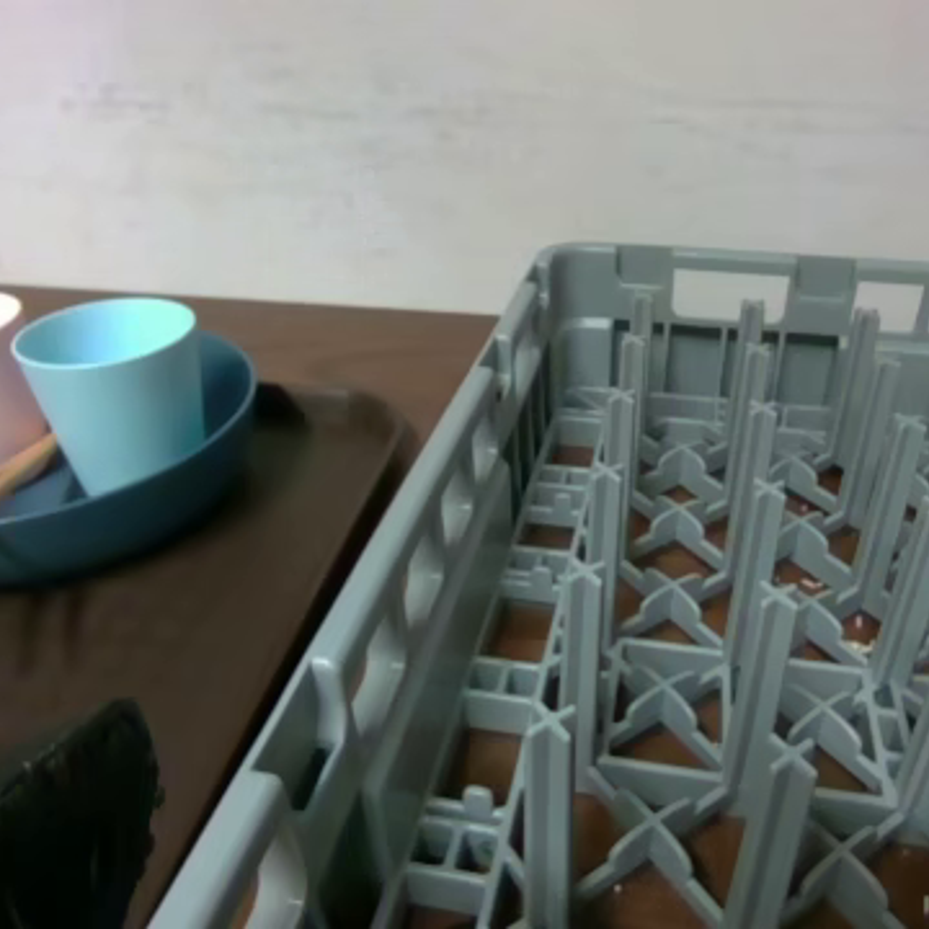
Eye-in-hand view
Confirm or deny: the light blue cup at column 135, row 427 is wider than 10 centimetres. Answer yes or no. No
